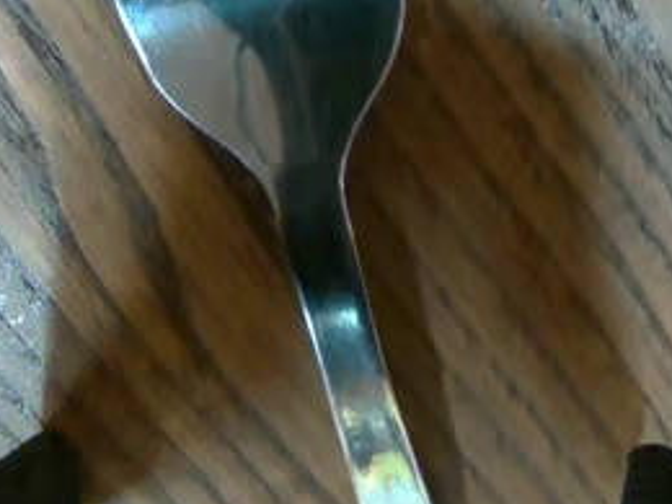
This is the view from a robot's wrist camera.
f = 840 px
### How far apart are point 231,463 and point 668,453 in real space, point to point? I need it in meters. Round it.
0.05 m

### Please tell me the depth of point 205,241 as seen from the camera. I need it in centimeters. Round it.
8 cm

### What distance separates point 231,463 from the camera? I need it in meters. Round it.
0.10 m

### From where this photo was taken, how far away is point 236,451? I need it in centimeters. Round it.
10 cm

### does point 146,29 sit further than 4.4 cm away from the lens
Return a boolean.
True

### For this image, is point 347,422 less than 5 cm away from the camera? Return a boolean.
False

